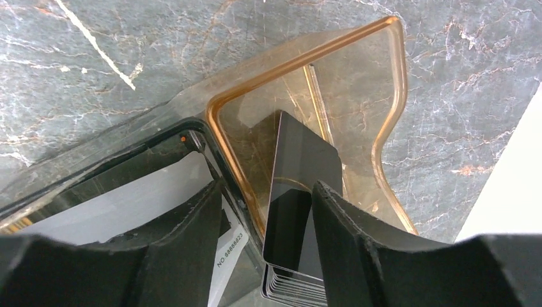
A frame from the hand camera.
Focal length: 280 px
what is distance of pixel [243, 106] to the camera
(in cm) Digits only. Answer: 15.7
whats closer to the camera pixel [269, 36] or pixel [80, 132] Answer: pixel [80, 132]
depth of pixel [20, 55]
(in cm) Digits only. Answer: 11.2
